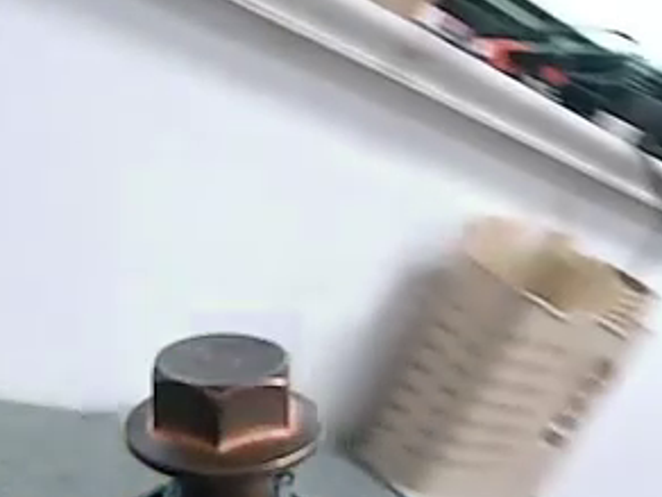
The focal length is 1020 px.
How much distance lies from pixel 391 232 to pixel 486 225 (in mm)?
73

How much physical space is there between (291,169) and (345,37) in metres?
0.080

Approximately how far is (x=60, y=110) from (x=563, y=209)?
372 mm

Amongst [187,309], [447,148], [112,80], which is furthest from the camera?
[447,148]

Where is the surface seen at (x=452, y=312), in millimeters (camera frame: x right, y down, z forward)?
(79, 41, 668)

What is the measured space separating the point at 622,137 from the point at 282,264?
24.6 cm

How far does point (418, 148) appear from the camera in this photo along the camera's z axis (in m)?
0.615

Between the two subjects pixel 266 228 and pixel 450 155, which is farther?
pixel 450 155

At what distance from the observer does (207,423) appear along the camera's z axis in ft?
0.359

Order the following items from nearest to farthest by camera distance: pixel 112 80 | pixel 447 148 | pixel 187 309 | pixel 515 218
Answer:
1. pixel 112 80
2. pixel 187 309
3. pixel 447 148
4. pixel 515 218

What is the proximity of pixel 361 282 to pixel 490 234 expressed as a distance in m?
0.095

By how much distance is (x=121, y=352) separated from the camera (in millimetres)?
558

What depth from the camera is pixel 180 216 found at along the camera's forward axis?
1.776 feet

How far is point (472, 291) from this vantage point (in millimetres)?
661

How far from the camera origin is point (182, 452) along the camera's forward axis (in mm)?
111

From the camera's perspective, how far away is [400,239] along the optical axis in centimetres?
64.1

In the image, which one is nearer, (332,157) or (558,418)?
(332,157)

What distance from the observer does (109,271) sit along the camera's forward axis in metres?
0.531

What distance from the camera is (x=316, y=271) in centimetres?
61.4

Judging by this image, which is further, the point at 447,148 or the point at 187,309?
the point at 447,148

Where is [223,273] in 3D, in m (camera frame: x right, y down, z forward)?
(-0.061, 0.014, 0.575)

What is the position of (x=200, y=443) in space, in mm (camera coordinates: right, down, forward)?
(-14, 22, 111)

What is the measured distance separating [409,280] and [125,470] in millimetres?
234
